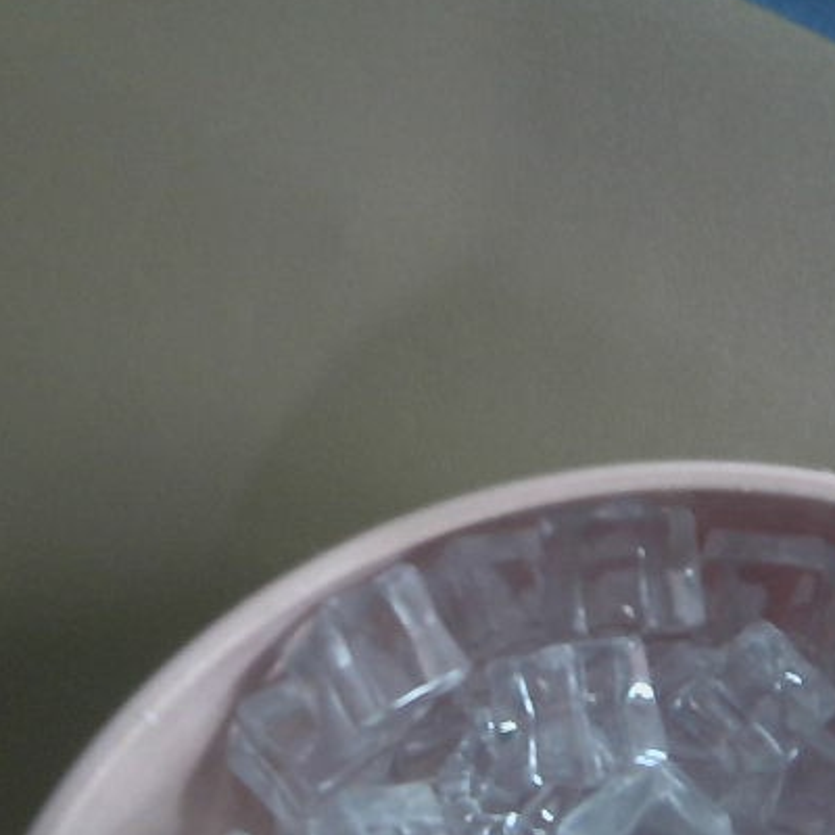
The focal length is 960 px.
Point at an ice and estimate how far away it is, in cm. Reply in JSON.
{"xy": [623, 562], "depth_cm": 16.4}
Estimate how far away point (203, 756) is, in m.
0.170
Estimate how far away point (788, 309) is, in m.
0.223
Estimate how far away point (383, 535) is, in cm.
12.2
